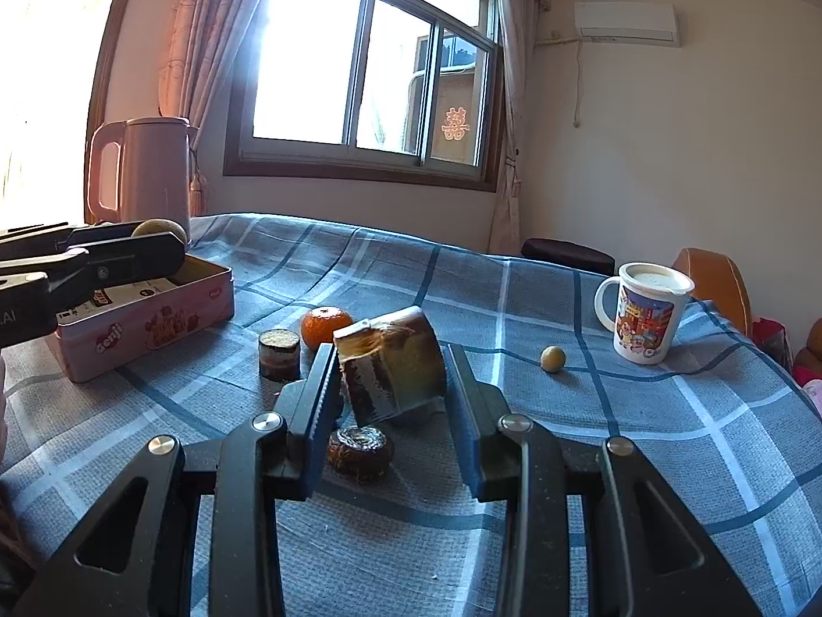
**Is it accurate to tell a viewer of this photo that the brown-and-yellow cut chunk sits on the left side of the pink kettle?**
no

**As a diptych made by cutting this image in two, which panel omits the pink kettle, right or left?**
right

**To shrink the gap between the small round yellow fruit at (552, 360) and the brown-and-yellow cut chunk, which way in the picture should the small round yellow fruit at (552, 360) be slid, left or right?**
left

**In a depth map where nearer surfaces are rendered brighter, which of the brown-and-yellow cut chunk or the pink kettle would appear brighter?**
the brown-and-yellow cut chunk

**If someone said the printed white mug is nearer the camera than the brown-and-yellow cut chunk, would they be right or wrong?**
wrong

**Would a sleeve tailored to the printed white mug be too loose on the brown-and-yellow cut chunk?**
yes

